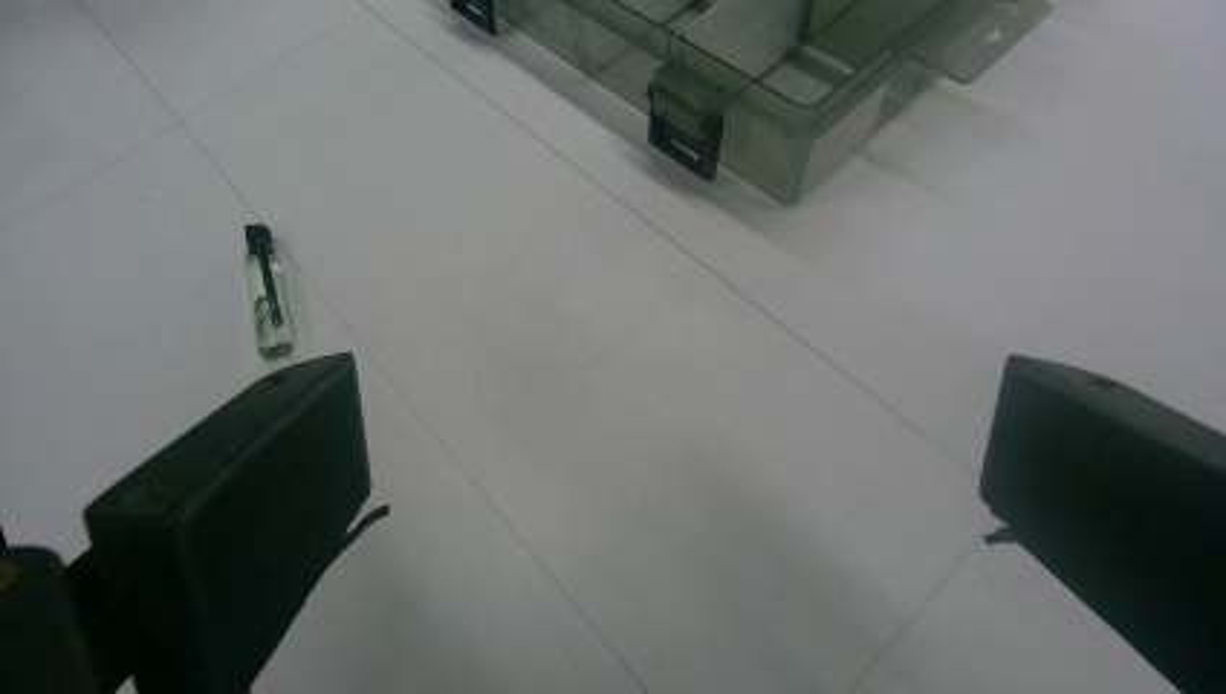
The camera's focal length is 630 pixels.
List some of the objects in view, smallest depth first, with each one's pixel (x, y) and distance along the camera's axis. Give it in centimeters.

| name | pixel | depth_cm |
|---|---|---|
| small glass vial | [267, 276] | 20.2 |
| translucent grey plastic box | [782, 93] | 21.9 |

